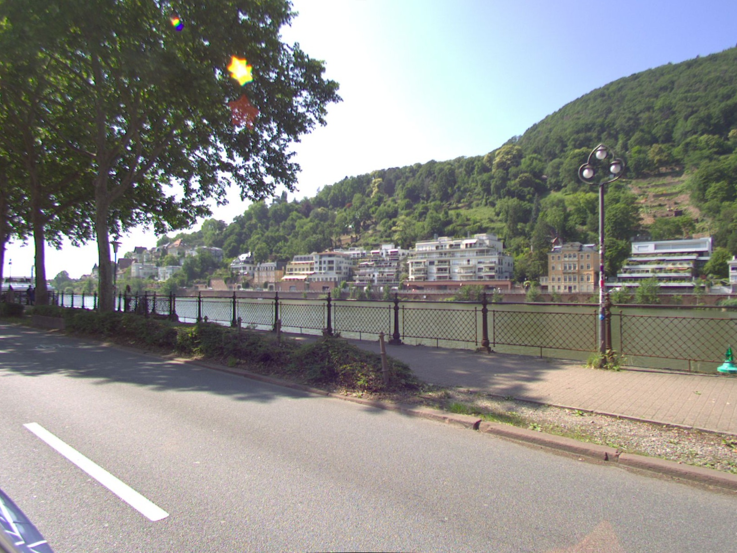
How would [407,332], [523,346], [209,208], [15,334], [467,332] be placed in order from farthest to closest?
1. [209,208]
2. [15,334]
3. [407,332]
4. [467,332]
5. [523,346]

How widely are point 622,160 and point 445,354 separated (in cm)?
496

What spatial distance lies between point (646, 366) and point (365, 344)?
20.6 ft

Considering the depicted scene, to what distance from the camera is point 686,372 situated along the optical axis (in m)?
7.74

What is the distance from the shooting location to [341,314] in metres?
13.2

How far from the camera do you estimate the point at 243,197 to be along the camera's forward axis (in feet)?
77.8

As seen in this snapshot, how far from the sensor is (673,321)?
7844 millimetres

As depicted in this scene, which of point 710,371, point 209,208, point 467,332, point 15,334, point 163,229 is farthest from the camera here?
point 163,229

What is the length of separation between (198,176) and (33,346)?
1516 centimetres

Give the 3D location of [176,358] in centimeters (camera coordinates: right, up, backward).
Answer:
(-437, -181, -1039)

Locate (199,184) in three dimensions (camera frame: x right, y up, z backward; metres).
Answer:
(-9.59, 5.08, -25.91)

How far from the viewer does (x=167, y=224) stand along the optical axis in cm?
3161

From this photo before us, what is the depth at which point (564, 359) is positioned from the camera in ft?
30.1

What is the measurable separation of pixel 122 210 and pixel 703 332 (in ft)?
124

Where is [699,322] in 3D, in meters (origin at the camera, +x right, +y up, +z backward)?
(5.49, -0.75, -7.67)

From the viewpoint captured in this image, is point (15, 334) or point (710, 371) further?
point (15, 334)

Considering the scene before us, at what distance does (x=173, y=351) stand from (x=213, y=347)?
5.42 feet

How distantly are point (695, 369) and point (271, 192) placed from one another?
1884 centimetres

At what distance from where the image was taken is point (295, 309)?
47.3ft

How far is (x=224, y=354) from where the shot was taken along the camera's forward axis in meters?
9.57

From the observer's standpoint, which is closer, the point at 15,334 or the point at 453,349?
the point at 453,349

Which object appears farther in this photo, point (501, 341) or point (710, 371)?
point (501, 341)

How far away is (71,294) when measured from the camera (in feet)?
111
